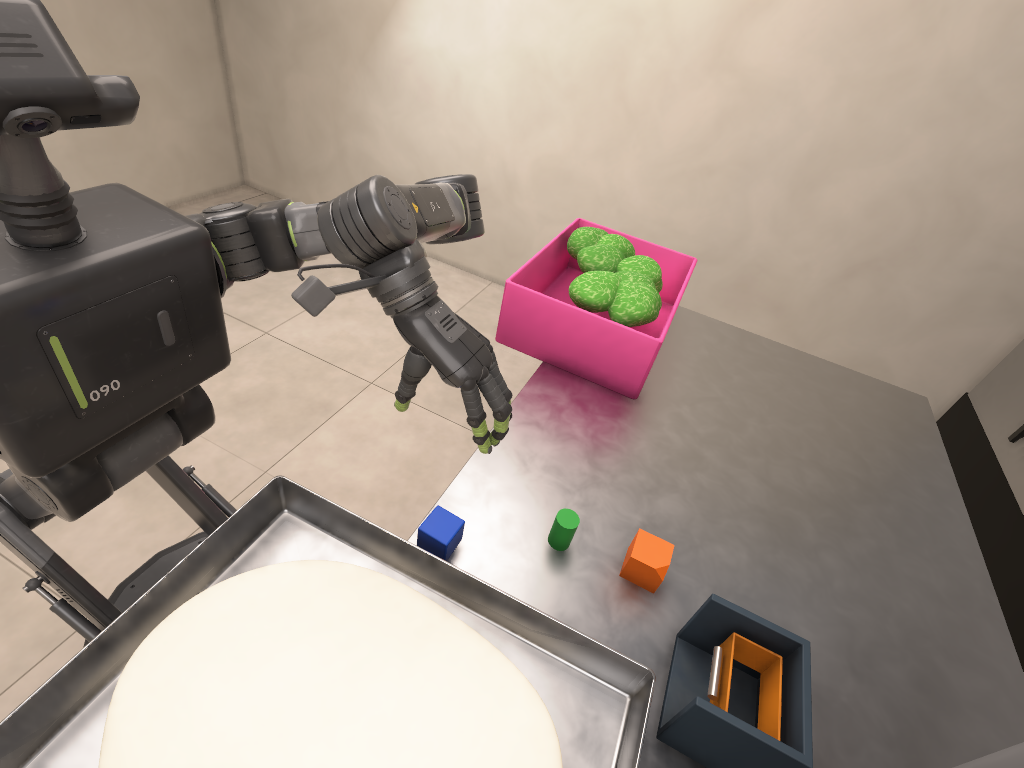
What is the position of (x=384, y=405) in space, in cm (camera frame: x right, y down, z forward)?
(-54.5, 9.2, 213.6)

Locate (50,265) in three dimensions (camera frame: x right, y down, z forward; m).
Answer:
(-0.478, -0.123, 0.517)

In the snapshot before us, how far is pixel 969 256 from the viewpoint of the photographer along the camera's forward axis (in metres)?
2.050

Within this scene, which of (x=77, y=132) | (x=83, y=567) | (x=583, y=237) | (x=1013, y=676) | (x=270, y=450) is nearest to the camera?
(x=1013, y=676)

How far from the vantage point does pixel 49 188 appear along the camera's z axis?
0.507 metres

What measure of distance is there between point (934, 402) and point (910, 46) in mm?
1556

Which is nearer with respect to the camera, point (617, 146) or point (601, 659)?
point (601, 659)

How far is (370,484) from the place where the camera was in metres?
1.820

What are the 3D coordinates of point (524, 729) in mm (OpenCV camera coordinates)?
(12, 334, 483)

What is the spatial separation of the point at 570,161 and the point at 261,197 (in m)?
2.234

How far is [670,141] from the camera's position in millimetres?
2287

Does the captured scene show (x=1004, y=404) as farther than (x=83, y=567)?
Yes

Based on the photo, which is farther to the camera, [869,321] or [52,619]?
[869,321]

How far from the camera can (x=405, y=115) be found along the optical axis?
276.8 centimetres

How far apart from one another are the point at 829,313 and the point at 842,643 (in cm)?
207.9

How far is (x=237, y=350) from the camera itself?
2239mm

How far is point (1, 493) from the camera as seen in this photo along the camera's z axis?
907 millimetres

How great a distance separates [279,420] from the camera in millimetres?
1974

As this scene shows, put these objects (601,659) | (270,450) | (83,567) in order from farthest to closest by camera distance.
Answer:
(270,450) → (83,567) → (601,659)

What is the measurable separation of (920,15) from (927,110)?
1.046 ft

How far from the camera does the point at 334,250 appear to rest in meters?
0.462

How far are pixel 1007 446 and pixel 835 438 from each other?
4.485 feet

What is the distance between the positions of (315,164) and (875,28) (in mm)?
2938
